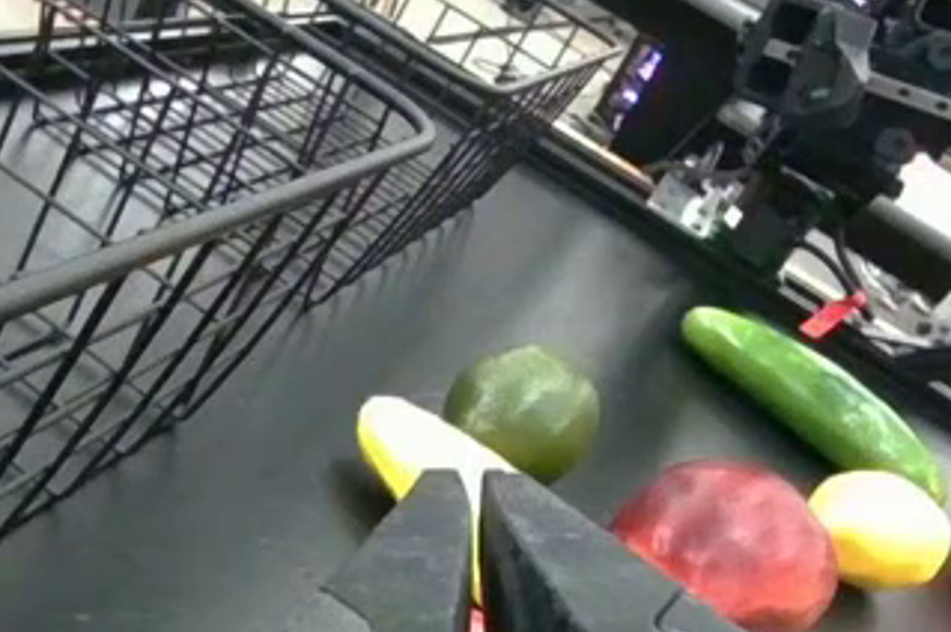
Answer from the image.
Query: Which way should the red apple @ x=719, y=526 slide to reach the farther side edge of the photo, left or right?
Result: left
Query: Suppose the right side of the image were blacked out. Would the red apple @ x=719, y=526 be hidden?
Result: yes
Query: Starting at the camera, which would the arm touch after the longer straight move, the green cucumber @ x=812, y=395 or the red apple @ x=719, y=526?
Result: the green cucumber
